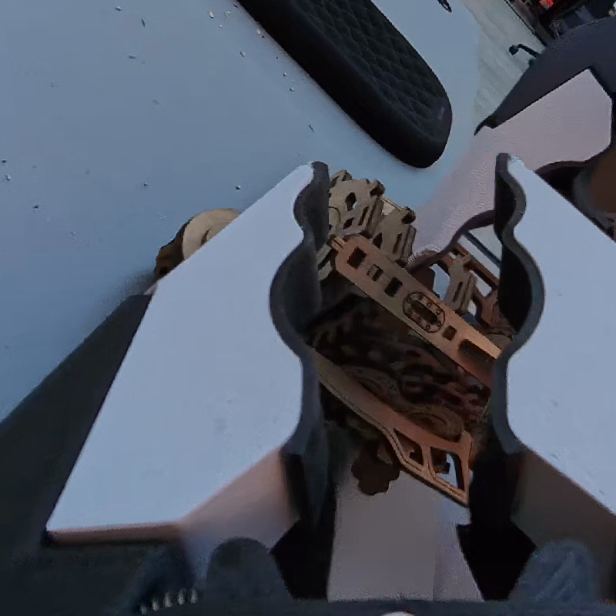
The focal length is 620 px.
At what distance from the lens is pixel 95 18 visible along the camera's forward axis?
239 millimetres

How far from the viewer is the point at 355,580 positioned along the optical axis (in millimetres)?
192

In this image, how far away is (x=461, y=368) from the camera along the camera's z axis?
15.7 centimetres

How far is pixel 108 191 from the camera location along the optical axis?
0.665ft

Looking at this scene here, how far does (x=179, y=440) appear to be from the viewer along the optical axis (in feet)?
0.257

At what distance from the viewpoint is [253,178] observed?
25.3 cm
